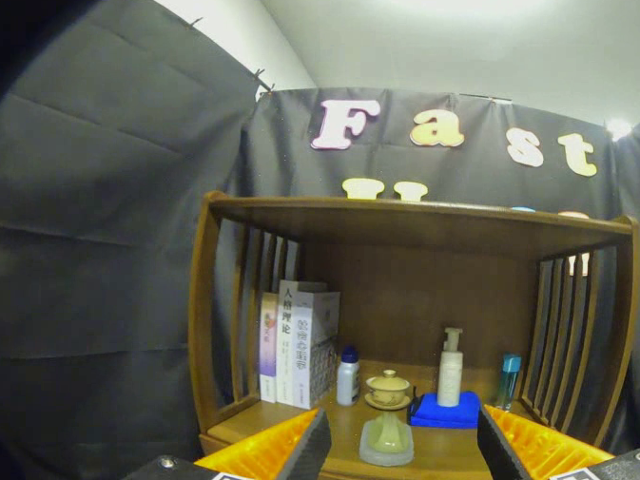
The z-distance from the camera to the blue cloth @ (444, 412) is 44 cm.
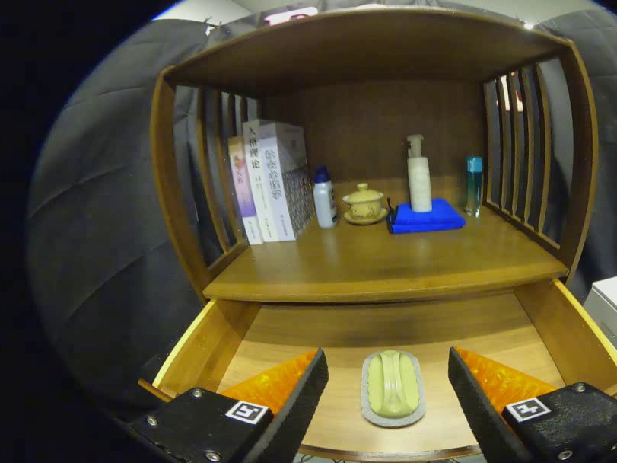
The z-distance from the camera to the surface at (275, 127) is 41 cm.
